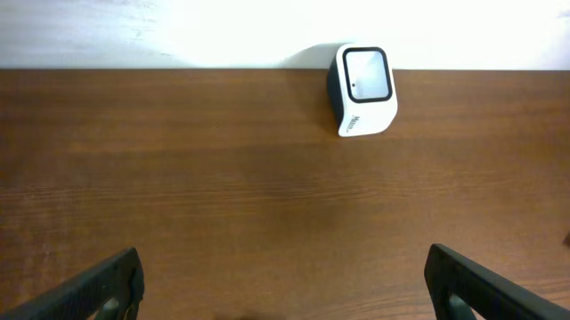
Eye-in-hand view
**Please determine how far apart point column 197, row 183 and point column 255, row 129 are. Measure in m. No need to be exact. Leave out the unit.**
0.12

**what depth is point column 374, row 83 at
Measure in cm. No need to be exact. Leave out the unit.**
45

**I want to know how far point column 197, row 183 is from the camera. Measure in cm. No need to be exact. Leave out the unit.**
41

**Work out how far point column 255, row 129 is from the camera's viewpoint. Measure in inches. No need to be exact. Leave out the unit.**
18

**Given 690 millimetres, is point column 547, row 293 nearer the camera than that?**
Yes

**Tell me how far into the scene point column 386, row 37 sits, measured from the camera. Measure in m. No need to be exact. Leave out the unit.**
0.49

